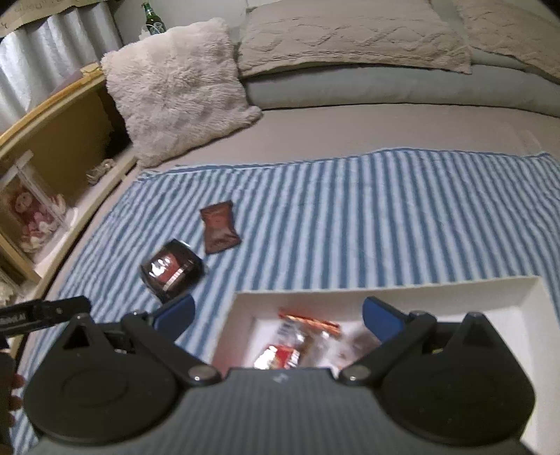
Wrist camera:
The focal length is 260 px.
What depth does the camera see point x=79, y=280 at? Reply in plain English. Estimated at 0.360 meters.
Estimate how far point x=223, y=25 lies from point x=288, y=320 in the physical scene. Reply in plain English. ~0.768 meters
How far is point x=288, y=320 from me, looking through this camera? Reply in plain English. Estimated at 0.249 meters.
